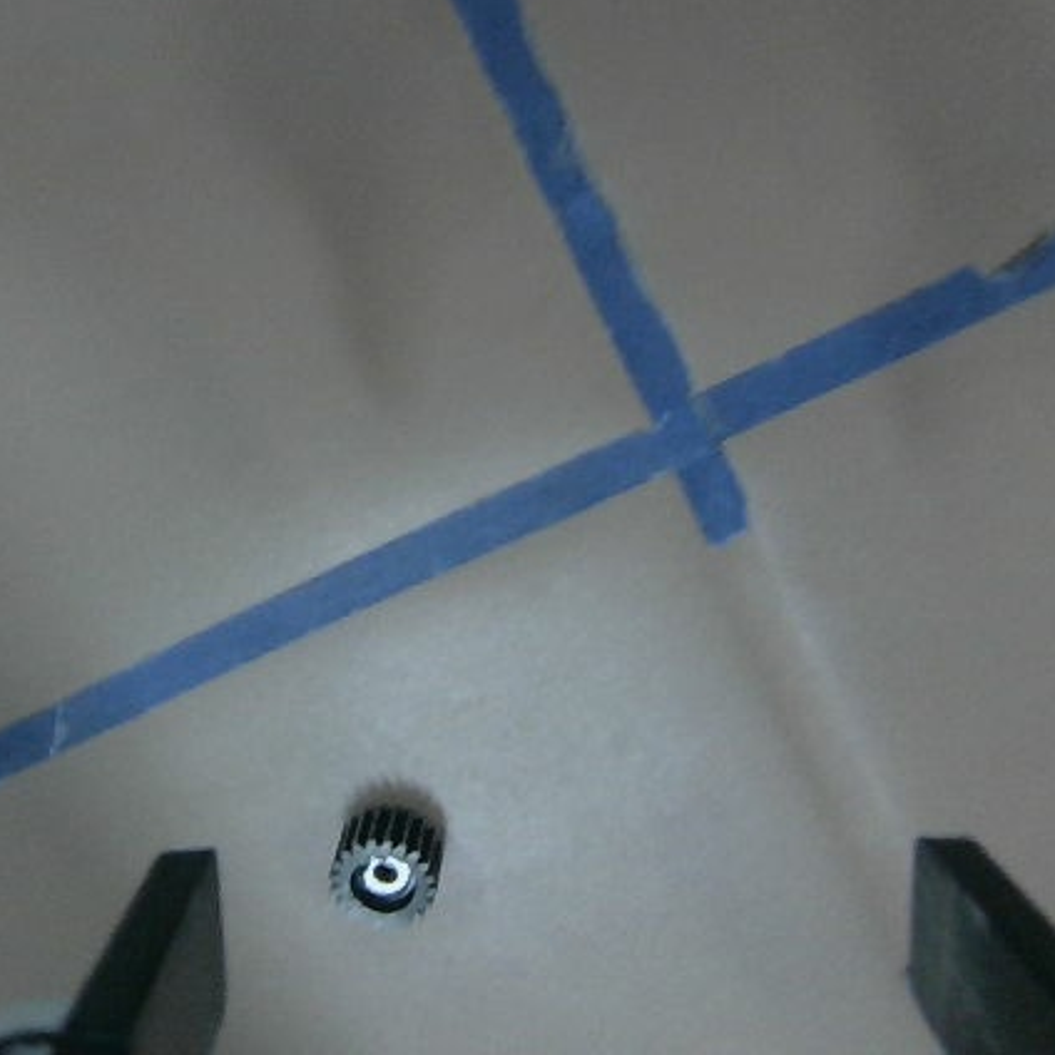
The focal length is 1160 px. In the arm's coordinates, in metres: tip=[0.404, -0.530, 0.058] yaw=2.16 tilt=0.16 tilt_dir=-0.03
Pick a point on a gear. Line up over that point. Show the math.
Gear: at (386, 857)
Where the gripper would land: (565, 674)
Error right in the picture ≈ -0.036 m
Error up in the picture ≈ -0.039 m
Picture right, in the arm's axes = (cos(yaw), sin(yaw)) = (cos(2.16), sin(2.16)) = (-0.556, 0.831)
Picture up, in the arm's axes = (-sin(yaw), cos(yaw)) = (-0.831, -0.556)
Move = error right · picture right + error up · picture up = -0.036 · (-0.556, 0.831) + (-0.039) · (-0.831, -0.556) = (0.052, -0.008) m
New position = tip + move = (0.404, -0.530) + (0.052, -0.008) = (0.456, -0.538) m
Distance to move = √(0.052² + (-0.008)²) = 0.053 m
Already lined up (within 0.02 m)? 0.053 ≥ 0.02, so no
